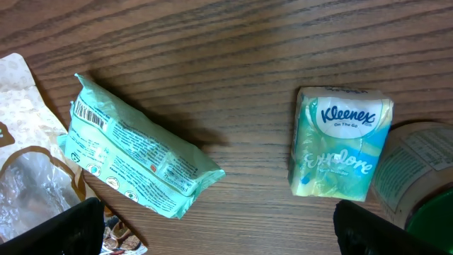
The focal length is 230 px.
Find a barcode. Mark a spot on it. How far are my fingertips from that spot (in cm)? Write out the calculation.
Where the fingertips would meet: pixel (223, 210), depth ~ 9.5 cm
Barcode: pixel (82, 110), depth ~ 16.2 cm
Forward = object depth - fingertip depth = 16.2 - 9.5 = 6.7 cm
Right of the fingertips ~ -10.1 cm
Down from the fingertips ~ -4.6 cm
Straight-line distance = sqrt(forward**2 + right**2 + down**2) = sqrt(6.7**2 + (-10.1)**2 + (-4.6)**2) = 13.0 cm
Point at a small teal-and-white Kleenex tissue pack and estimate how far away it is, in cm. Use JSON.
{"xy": [343, 115], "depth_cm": 13.4}
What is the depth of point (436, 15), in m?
0.129
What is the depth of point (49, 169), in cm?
20.4
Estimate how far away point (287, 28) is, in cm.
14.2
